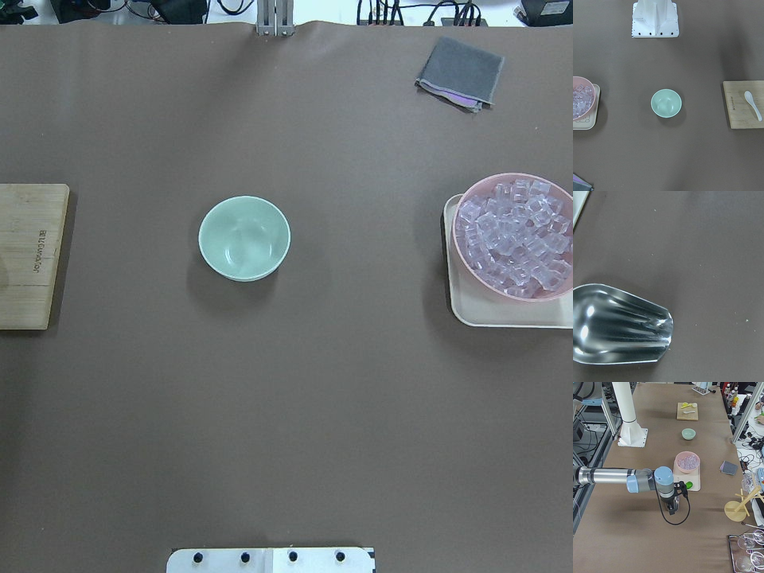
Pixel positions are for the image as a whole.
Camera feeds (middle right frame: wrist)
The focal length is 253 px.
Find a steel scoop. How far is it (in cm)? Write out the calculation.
Pixel: (611, 324)
Edge pixels: (590, 284), (590, 363)
Size in pixels = 363 - 284 = 79 px
Actual size ~ 10.1 cm
Distance from the camera = focal length * actual size / size in pixels = 253 * 10.1 / 79 = 32.3 cm
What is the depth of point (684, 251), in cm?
35.9
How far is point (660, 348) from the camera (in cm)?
34.4
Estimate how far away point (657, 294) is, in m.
0.35
